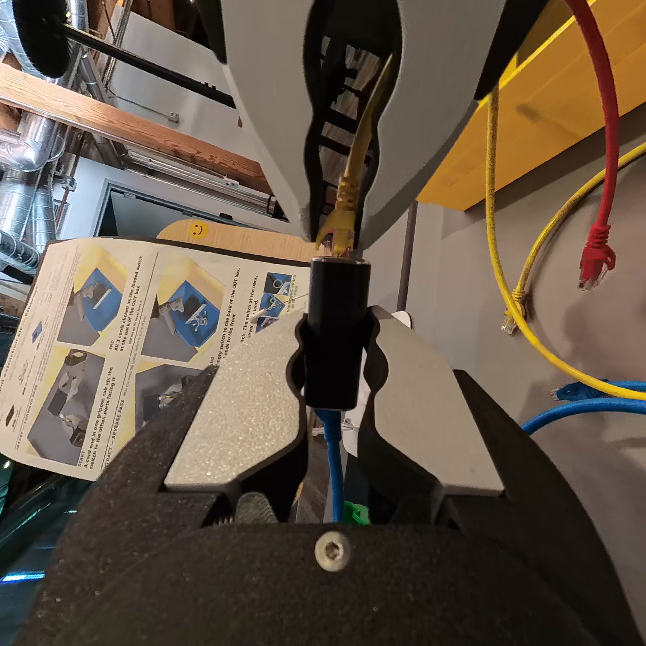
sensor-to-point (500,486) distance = 6.0 cm
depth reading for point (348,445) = 50.9 cm
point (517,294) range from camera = 26.7 cm
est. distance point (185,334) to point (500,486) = 37.7 cm
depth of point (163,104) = 464.4 cm
